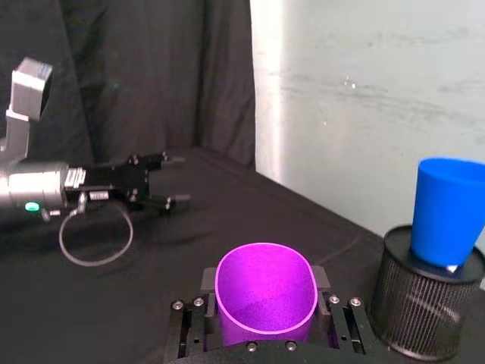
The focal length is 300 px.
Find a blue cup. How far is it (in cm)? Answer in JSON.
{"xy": [449, 220], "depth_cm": 23.5}
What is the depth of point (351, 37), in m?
0.732
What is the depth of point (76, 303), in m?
0.344
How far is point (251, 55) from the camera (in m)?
0.887
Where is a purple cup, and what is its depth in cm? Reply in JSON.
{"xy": [265, 280], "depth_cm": 17.0}
